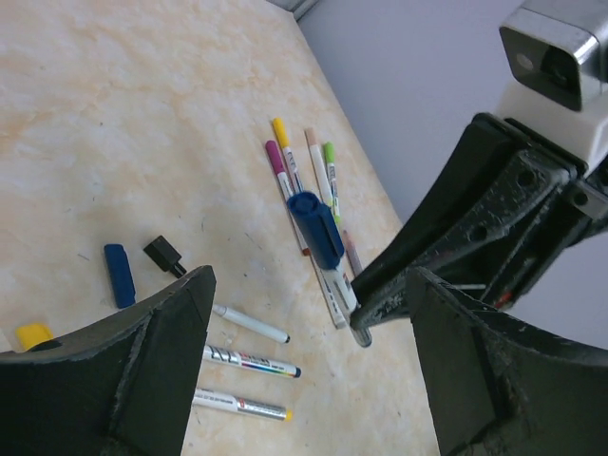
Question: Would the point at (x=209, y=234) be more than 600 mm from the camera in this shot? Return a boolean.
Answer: False

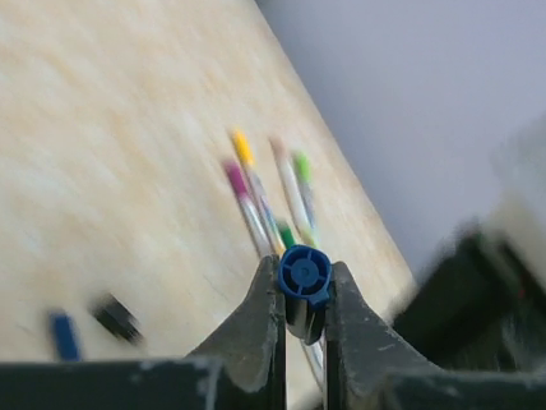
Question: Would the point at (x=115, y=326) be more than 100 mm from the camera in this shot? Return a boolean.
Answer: True

